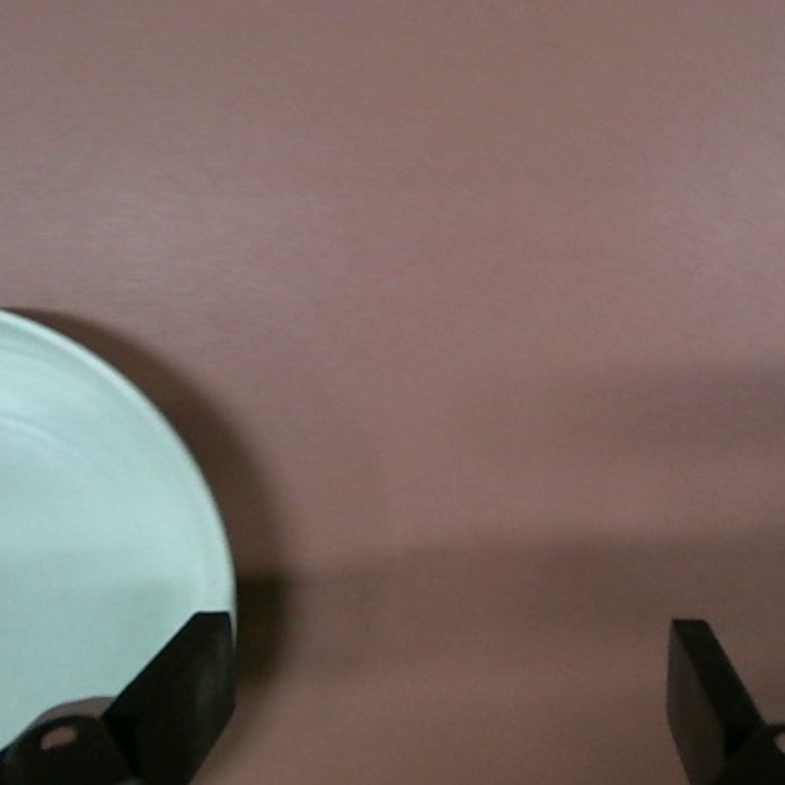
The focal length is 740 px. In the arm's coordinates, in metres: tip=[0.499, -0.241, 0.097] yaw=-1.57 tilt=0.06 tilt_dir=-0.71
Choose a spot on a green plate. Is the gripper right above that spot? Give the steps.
Green plate: pixel (31, 470)
Spot straight below the gripper: (459, 535)
Offset right in the image ≈ -0.149 m
Offset up in the image ≈ 0.027 m
Image right, in the arm's axes = (cos(yaw), sin(yaw)) = (cos(-1.57), sin(-1.57)) = (0.001, -1.000)
Image up, in the arm's axes = (-sin(yaw), cos(yaw)) = (1.000, 0.001)
Move = offset right · image right + offset up · image up = -0.149 · (0.001, -1.000) + 0.027 · (1.000, 0.001) = (0.027, 0.149) m
New position = tip + move = (0.499, -0.241) + (0.027, 0.149) = (0.526, -0.092) m
Distance to move = √(0.027² + 0.149²) = 0.151 m
Lined up (within 0.02 m)? 0.151 ≥ 0.02, so no
